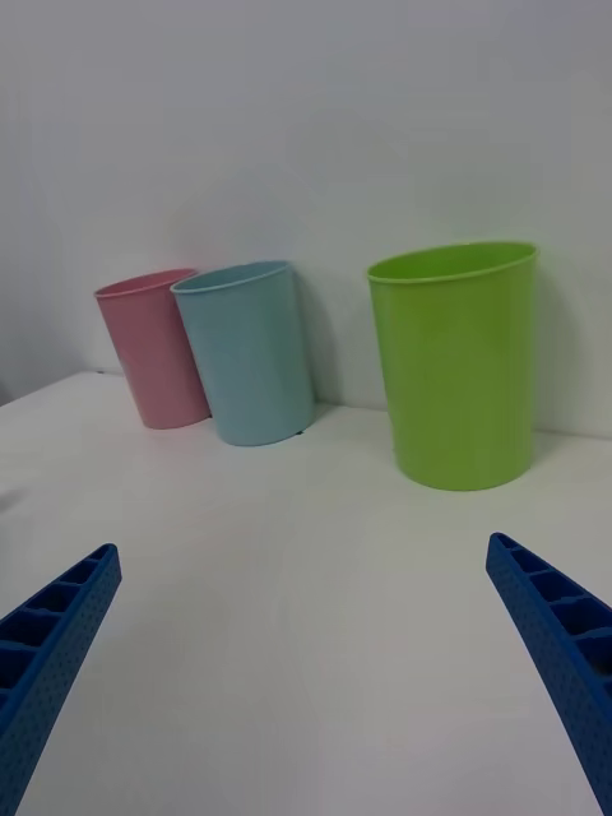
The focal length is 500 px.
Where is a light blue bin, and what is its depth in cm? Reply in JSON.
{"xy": [247, 341], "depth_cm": 60.7}
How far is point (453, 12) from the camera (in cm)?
41.6
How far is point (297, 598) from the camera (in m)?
0.426
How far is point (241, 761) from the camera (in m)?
0.319
